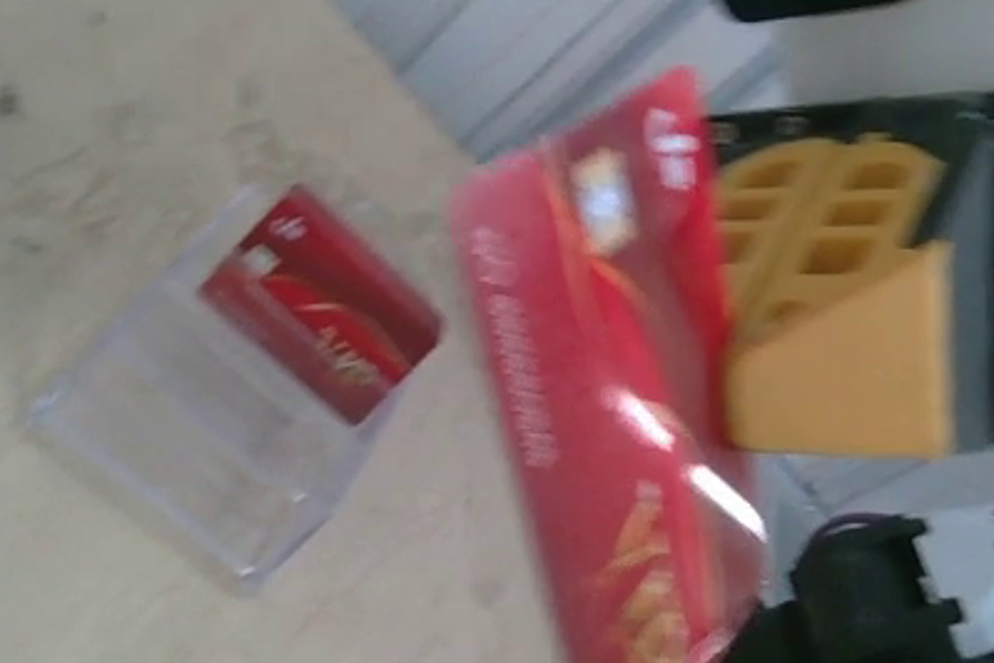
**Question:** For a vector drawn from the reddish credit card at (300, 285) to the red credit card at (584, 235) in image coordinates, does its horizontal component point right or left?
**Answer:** right

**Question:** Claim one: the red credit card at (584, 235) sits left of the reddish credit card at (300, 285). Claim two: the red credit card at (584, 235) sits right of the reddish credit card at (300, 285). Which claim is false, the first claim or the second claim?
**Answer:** the first claim

